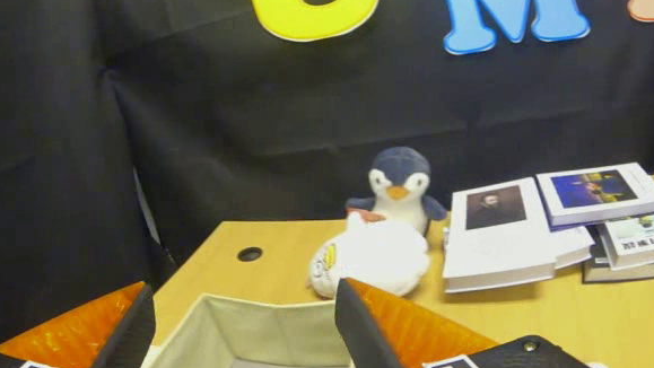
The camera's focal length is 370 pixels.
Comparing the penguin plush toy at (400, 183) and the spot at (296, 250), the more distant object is the spot at (296, 250).
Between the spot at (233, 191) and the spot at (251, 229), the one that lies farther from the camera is the spot at (233, 191).
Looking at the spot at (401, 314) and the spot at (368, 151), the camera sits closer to the spot at (401, 314).
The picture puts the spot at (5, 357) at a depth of 59 mm.
